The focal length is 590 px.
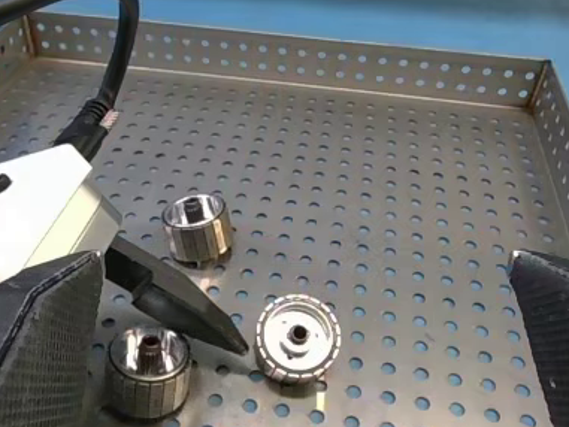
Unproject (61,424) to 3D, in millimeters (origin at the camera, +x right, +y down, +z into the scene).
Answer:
(-31, 29, 78)

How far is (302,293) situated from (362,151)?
130 millimetres

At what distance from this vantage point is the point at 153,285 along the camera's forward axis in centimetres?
23.6

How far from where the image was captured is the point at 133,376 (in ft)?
0.777

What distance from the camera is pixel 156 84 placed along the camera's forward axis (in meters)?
0.441

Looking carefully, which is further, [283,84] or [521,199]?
[283,84]

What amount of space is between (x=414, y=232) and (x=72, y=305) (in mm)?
270

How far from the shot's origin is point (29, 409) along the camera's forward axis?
6.8 centimetres

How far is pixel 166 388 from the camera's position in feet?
0.780

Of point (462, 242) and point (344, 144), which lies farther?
point (344, 144)

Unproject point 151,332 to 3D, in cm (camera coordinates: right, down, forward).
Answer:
(-5.8, 5.2, 25.3)

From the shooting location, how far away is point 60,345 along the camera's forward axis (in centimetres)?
7.9

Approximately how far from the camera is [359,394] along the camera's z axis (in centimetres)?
25.9

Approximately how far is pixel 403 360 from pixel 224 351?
0.082 meters

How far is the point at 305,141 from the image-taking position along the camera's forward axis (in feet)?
1.296

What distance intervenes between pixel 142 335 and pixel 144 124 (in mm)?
190

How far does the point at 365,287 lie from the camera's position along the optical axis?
0.994 ft

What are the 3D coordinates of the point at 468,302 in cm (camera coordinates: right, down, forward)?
(9.1, 4.5, 30.1)

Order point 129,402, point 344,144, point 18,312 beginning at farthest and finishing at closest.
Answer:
point 344,144
point 129,402
point 18,312

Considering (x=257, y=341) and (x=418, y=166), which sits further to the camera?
(x=418, y=166)

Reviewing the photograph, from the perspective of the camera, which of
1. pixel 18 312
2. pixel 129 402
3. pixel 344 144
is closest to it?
pixel 18 312

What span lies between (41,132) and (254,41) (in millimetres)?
168

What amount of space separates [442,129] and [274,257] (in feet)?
0.566
